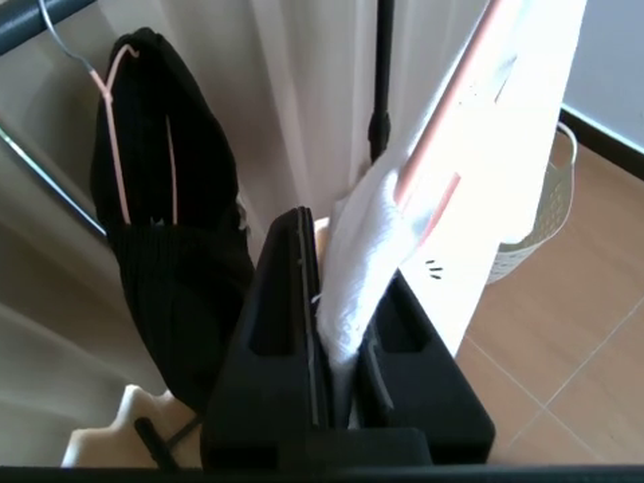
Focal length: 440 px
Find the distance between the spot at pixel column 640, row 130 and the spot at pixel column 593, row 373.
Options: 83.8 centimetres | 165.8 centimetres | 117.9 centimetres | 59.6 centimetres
83.8 centimetres

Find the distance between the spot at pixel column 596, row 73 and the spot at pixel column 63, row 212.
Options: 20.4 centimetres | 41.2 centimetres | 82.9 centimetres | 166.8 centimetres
166.8 centimetres

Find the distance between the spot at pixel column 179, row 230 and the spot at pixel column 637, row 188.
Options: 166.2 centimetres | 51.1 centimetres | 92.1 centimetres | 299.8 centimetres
166.2 centimetres

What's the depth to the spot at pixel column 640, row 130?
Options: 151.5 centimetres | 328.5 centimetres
151.5 centimetres

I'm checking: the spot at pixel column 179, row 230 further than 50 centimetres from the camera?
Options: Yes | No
No

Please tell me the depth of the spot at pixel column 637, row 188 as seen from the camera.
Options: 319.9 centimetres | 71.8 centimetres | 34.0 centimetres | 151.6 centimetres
151.6 centimetres

